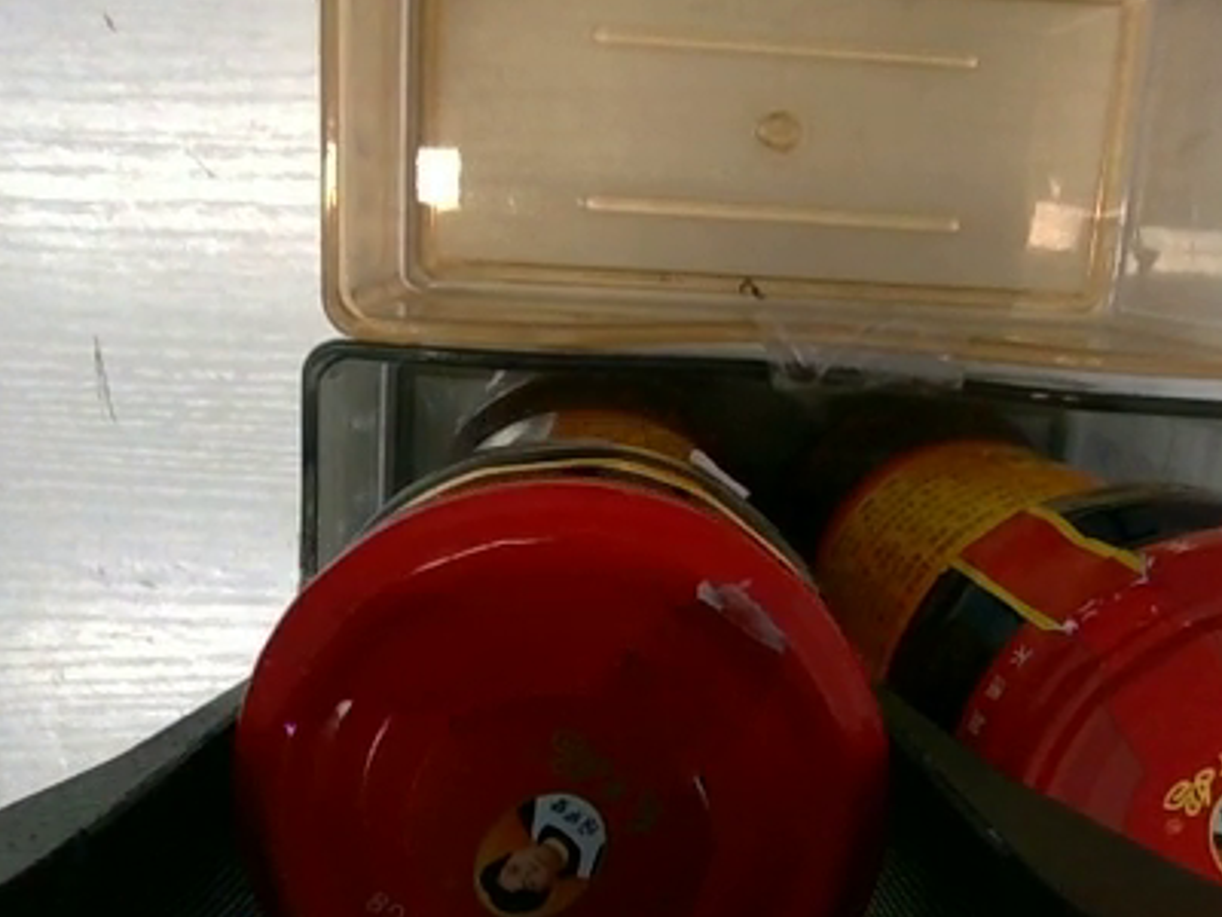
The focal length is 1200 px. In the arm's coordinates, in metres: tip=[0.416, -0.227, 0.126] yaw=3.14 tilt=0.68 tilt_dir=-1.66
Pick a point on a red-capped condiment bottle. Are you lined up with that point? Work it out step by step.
Red-capped condiment bottle: pixel (563, 774)
Spot straight below the gripper: (567, 693)
Offset right in the image ≈ -0.001 m
Offset up in the image ≈ 0.006 m, ignoring height (the point only appears below the landing spot because of the viewpoint)
Image right, in the arm's axes = (cos(yaw), sin(yaw)) = (cos(3.14), sin(3.14)) = (-1.000, 0.002)
Image up, in the arm's axes = (-sin(yaw), cos(yaw)) = (-0.002, -1.000)
Move = offset right × image right + offset up × image up = -0.001 × (-1.000, 0.002) + 0.006 × (-0.002, -1.000) = (0.001, -0.006) m
Goal = tip + move = (0.416, -0.227) + (0.001, -0.006) = (0.417, -0.233) m
Length of the move = √(0.001² + (-0.006)²) = 0.006 m
Lined up (within 0.02 m)? 0.006 < 0.02, so yes
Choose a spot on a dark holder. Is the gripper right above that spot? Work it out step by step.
Dark holder: pixel (371, 414)
Spot straight below the gripper: (567, 693)
Offset right in the image ≈ -0.030 m
Offset up in the image ≈ 0.031 m
Image right, in the arm's axes = (cos(yaw), sin(yaw)) = (cos(3.14), sin(3.14)) = (-1.000, 0.002)
Image up, in the arm's axes = (-sin(yaw), cos(yaw)) = (-0.002, -1.000)
Move = offset right × image right + offset up × image up = -0.030 × (-1.000, 0.002) + 0.031 × (-0.002, -1.000) = (0.030, -0.031) m
Goal = tip + move = (0.416, -0.227) + (0.030, -0.031) = (0.446, -0.258) m
Length of the move = √(0.030² + (-0.031)²) = 0.043 m
Lined up (within 0.02 m)? 0.043 ≥ 0.02, so no
